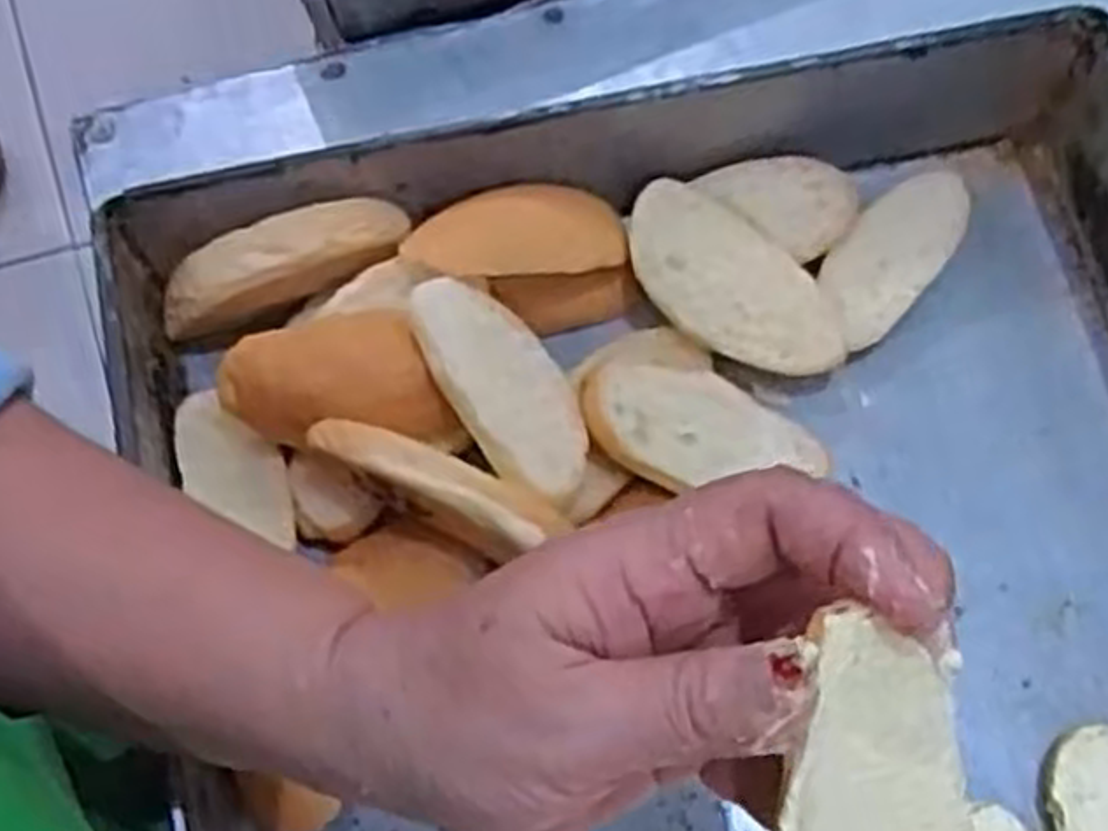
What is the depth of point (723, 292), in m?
0.455
